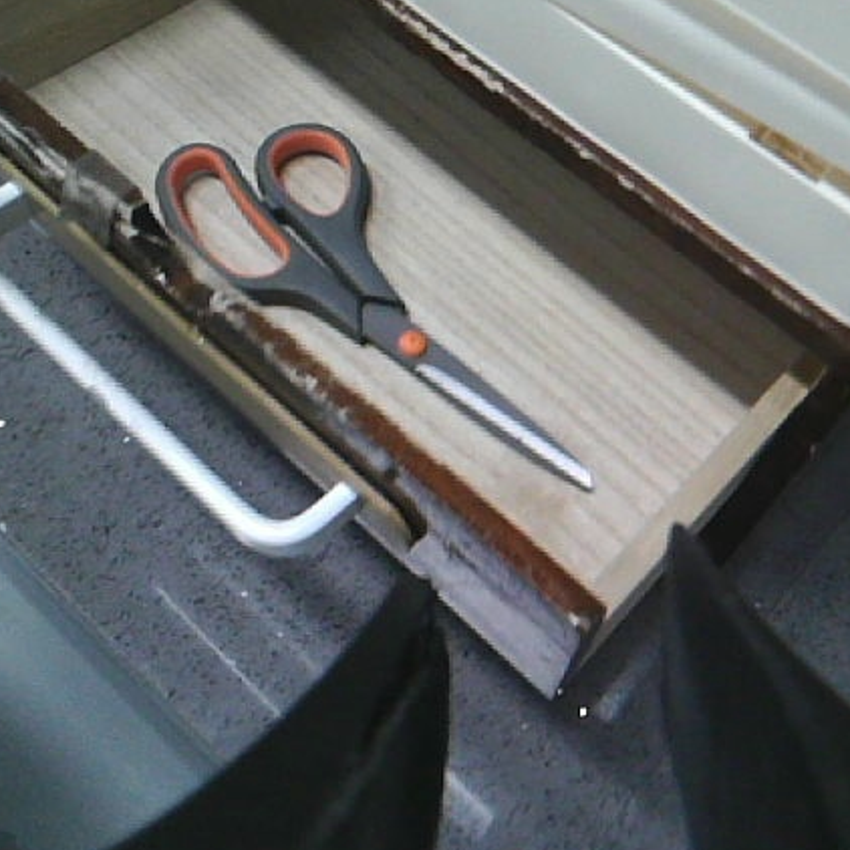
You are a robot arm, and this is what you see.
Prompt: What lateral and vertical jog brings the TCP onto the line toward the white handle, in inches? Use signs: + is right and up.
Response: (-7.0, 0.3)

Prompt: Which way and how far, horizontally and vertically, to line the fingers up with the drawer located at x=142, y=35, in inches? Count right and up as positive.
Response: (-6.7, 2.2)

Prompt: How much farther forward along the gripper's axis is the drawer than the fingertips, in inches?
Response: 13.1

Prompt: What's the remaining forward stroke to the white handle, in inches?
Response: 8.6

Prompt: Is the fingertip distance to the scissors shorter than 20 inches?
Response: yes

